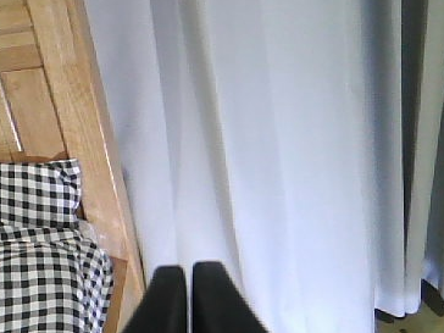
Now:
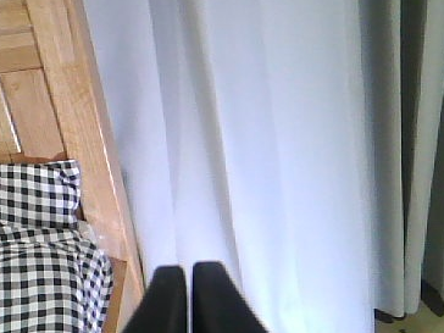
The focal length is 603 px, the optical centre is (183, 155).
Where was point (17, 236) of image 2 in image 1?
[18, 235]
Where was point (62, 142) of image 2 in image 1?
[63, 141]
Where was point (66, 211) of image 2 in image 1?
[67, 210]
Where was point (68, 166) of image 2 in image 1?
[69, 165]
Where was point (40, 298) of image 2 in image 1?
[41, 297]
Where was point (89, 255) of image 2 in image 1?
[90, 254]
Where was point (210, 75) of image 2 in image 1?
[211, 74]
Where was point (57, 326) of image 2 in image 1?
[58, 325]
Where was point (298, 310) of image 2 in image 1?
[298, 310]
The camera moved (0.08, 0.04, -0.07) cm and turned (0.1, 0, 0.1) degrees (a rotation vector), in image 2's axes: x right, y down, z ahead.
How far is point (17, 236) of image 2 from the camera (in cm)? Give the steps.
Match in image 1: (18, 235)
Lens distortion: small
Corrected for the turn = (18, 235) rotated by (-0.1, 0, -0.1) degrees = (18, 236)
Disparity in x = 18 - 17 = 1 px, too small to triangulate
Estimated depth ≈ 86.7 cm
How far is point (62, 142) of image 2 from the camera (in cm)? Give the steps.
Match in image 1: (63, 141)
Lens distortion: small
Corrected for the turn = (63, 141) rotated by (-0.1, 0, -0.1) degrees = (63, 142)
Disparity in x = 63 - 62 = 1 px, too small to triangulate
Estimated depth ≈ 90.7 cm
